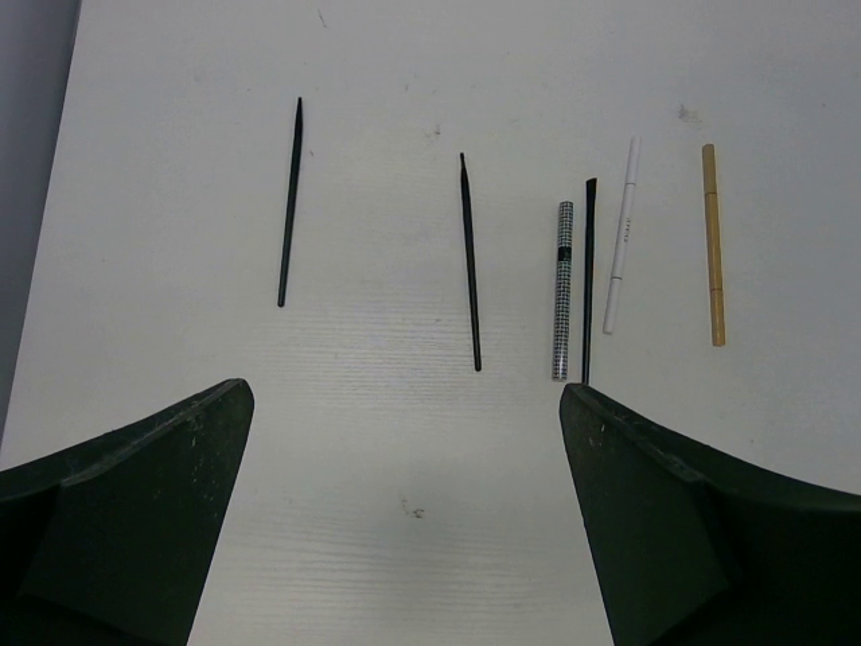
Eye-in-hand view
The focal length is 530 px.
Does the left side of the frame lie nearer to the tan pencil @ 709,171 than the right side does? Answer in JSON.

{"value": "no"}

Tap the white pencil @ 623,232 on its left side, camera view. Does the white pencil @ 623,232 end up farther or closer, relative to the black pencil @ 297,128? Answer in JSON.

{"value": "farther"}

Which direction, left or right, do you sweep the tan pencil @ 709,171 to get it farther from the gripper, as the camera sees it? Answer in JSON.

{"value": "right"}

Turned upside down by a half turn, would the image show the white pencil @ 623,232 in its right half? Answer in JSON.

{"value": "no"}

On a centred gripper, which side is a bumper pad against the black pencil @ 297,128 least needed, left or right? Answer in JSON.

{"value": "right"}

